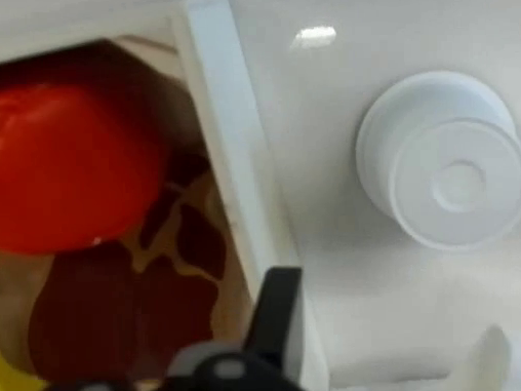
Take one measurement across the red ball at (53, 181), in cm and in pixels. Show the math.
Actual size ~ 4.9 cm
Edge pixels: (27, 60), (68, 249)
Size in pixels = sqrt((68 - 27)**2 + (249 - 60)**2) = 193 px
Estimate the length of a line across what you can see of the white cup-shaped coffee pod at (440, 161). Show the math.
Actual size ~ 5.5 cm
Edge pixels: (409, 78), (474, 247)
Size in pixels = sqrt((474 - 409)**2 + (247 - 78)**2) = 181 px
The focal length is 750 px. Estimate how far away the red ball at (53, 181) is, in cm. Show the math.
Distance from the camera = focal length * actual size / size in pixels = 750 * 4.9 / 193 = 19.0 cm
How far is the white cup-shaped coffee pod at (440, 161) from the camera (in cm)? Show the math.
Distance from the camera = focal length * actual size / size in pixels = 750 * 5.5 / 181 = 22.8 cm
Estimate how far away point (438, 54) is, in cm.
22.9
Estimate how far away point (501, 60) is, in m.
0.230
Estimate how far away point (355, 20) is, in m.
0.225
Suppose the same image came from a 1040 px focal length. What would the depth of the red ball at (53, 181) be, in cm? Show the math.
Distance from the camera = focal length * actual size / size in pixels = 1040 * 4.9 / 193 = 26.4 cm
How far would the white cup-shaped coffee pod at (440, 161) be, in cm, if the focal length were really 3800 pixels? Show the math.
Distance from the camera = focal length * actual size / size in pixels = 3800 * 5.5 / 181 = 115.5 cm
